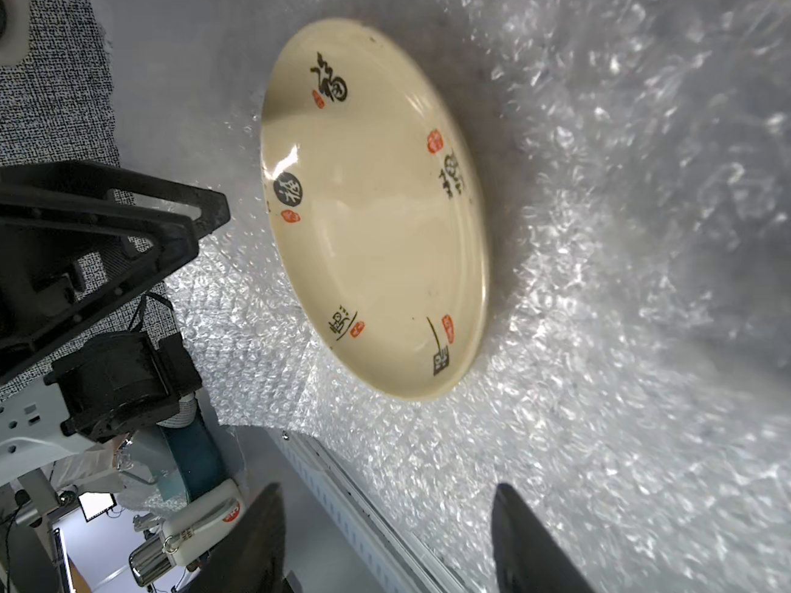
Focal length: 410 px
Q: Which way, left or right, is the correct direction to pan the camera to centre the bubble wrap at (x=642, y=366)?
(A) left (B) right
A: B
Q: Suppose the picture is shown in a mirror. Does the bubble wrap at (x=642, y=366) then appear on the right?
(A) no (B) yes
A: A
